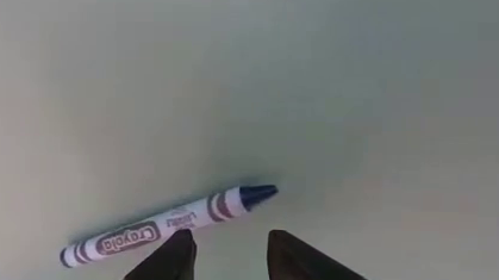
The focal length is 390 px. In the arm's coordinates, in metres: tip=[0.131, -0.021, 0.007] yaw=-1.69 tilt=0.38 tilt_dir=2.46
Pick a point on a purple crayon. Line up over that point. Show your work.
Purple crayon: pixel (228, 204)
Going straight down, the gripper lands at: (239, 203)
Offset right in the image ~ -0.004 m
Offset up in the image ~ 0.000 m
Image right, in the arm's axes = (cos(yaw), sin(yaw)) = (cos(-1.69), sin(-1.69)) = (-0.119, -0.993)
Image up, in the arm's axes = (-sin(yaw), cos(yaw)) = (0.993, -0.119)
Move = offset right * image right + offset up * image up = -0.004 * (-0.119, -0.993) + 0.000 * (0.993, -0.119) = (0.000, 0.004) m
New position = tip + move = (0.131, -0.021) + (0.000, 0.004) = (0.131, -0.017) m
Length of the move = sqrt(0.000**2 + 0.004**2) = 0.004 m
Lined up before moving (within 0.02 m)? 0.004 < 0.02, so yes
